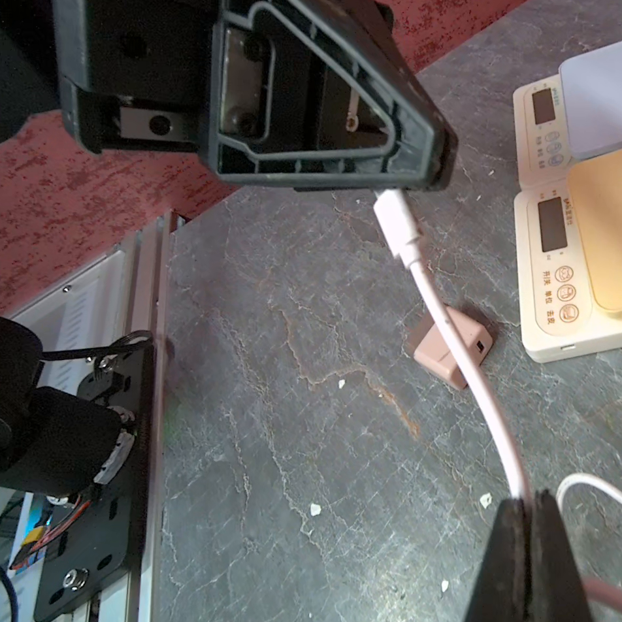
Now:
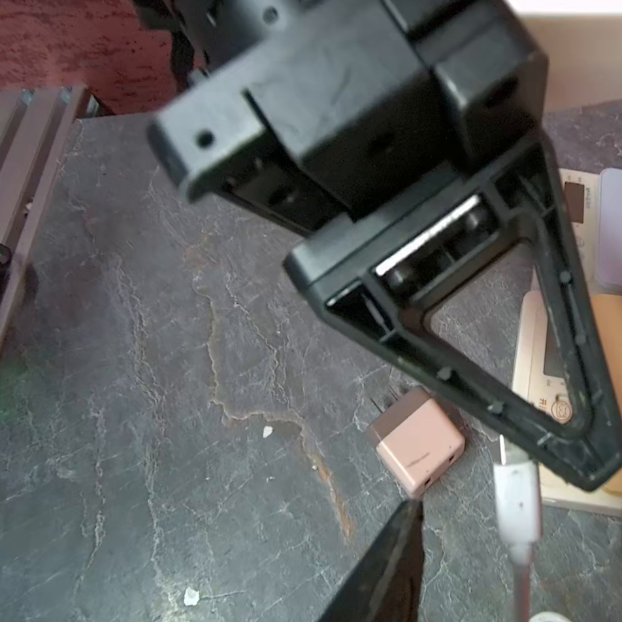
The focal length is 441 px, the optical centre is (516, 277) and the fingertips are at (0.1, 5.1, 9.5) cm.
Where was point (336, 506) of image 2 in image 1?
[403, 416]
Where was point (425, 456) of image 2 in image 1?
[452, 348]
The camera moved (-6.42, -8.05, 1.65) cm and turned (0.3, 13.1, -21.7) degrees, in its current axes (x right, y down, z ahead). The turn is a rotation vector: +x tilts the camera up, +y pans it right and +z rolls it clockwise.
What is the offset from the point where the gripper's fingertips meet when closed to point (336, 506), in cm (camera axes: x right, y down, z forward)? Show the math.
Match in image 1: (403, 416)
Lens distortion: small
With the camera's turn undone = (403, 416) rotated by (-0.3, -13.1, 21.7) degrees = (238, 356)
Parallax in y = 356 - 506 = -150 px
Pixels from centre = 356 - 277 = 79 px
Depth = (focal length * move down - pixels from centre * move ahead) / parallax = (441 * (-8.05) - 79 * 1.65) / (-150) = (-3550.05 - 130.35) / (-150) = -3680.4 / (-150) = 24.5 cm
Right of the camera: about -10.0 cm
Down from the camera: about 11.9 cm
Offset = (right, down, depth) - fingertips = (-10.0, 11.9, 24.5) - (0.1, 5.1, 9.5) = (-10.1, 6.8, 15.0) cm
If I closed now, would that point be between the fingertips? no
